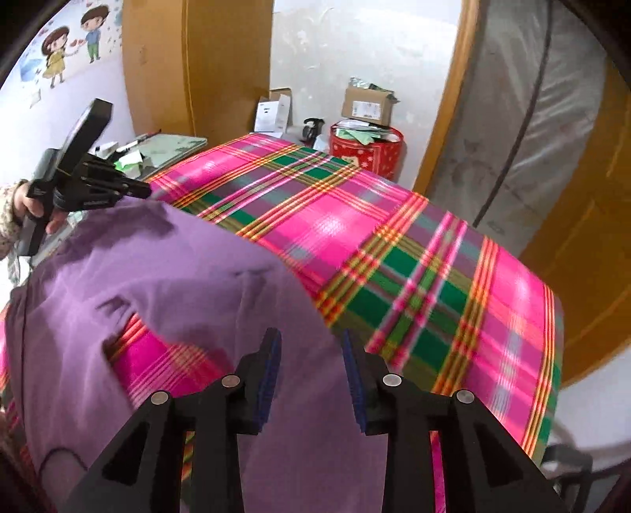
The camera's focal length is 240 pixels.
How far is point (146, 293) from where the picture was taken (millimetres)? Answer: I'd say 190mm.
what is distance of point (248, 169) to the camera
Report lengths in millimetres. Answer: 391mm from the camera.
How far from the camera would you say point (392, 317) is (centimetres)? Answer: I'd estimate 22.9cm.
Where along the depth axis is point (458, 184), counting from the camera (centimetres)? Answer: It's roughly 119.6cm from the lens.
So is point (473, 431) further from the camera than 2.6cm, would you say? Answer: yes
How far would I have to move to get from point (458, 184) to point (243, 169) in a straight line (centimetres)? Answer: Around 130.3cm, point to point.
